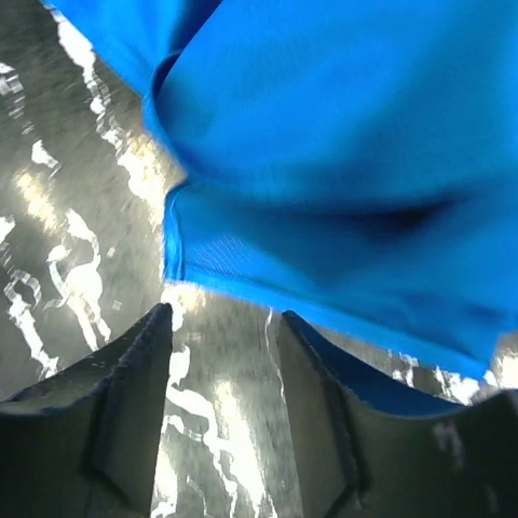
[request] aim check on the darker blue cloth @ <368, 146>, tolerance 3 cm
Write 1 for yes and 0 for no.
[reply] 0
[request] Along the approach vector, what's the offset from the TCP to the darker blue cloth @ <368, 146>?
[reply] The axial distance from the jaws to the darker blue cloth @ <368, 146> is 1.4 in.
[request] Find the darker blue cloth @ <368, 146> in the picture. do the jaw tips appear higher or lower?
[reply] In the picture, the jaw tips appear lower than the darker blue cloth @ <368, 146>.
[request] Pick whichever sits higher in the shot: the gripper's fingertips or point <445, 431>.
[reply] The gripper's fingertips are higher in the shot.
